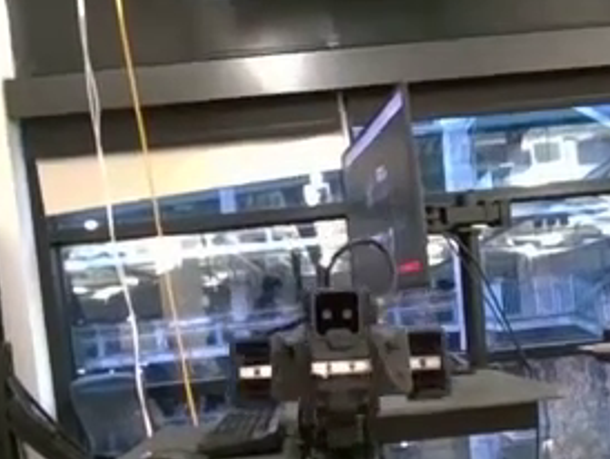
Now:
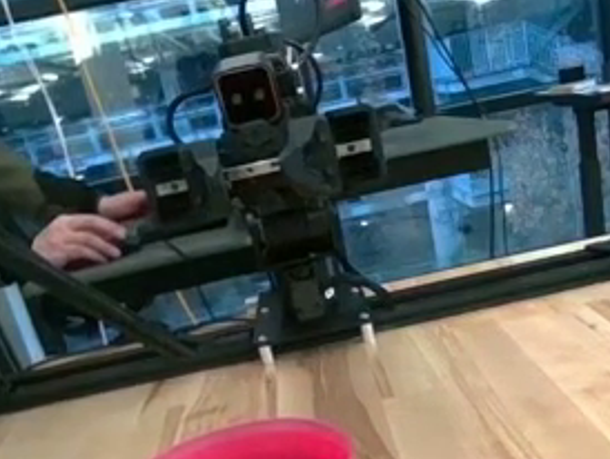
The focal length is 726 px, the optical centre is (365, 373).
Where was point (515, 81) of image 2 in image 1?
[560, 327]
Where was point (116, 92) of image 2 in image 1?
[189, 300]
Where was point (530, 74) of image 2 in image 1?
[575, 321]
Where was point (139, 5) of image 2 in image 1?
[223, 233]
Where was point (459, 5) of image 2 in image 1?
[511, 256]
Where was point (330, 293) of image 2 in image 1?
out of view
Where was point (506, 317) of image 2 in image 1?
out of view
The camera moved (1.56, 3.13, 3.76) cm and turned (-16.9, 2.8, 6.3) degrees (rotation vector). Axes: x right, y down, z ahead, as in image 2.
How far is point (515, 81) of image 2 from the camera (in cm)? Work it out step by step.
Same point in image 1: (560, 327)
Lens distortion: small
With the camera's turn undone = (560, 327) rotated by (16.9, -2.8, -6.3) degrees = (516, 82)
Disparity in x = 516 - 515 = 1 px, too small to triangulate
Estimated depth ≈ 335.6 cm
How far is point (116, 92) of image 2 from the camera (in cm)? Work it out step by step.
Same point in image 1: (189, 300)
Lens distortion: small
With the camera's turn undone = (189, 300) rotated by (16.9, -2.8, -6.3) degrees = (116, 92)
Disparity in x = 116 - 116 = 0 px, too small to triangulate
Estimated depth ≈ 330.0 cm
